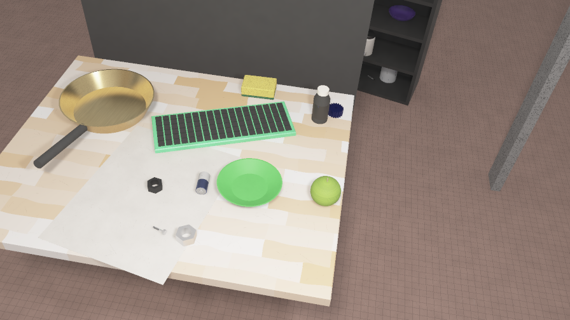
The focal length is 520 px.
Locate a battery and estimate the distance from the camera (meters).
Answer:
(202, 183), 1.196 meters

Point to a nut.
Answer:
(184, 231)

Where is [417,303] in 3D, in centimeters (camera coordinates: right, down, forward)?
(46.6, 50.6, 184.1)

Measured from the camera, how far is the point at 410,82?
273.0 centimetres

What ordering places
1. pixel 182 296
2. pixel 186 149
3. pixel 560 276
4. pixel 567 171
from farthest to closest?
pixel 567 171 → pixel 560 276 → pixel 182 296 → pixel 186 149

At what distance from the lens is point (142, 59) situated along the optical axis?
5.463ft

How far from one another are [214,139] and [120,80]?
1.164 ft

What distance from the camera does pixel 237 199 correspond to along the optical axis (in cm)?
119.0

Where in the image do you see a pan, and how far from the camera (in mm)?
[102, 105], 1399 mm

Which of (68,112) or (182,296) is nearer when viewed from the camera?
(68,112)

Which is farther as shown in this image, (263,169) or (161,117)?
(161,117)

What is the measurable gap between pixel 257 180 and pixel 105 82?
54.6 cm

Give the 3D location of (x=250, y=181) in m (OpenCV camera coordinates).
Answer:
(-0.082, 0.050, 1.237)

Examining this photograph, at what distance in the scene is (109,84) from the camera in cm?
145.4

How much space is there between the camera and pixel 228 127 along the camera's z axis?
1.34 meters

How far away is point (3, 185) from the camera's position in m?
1.19

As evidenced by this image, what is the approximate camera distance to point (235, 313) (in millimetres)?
1776

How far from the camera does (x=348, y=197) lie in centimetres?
217.2

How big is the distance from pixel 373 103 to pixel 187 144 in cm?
150.0

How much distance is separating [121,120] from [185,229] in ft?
1.35
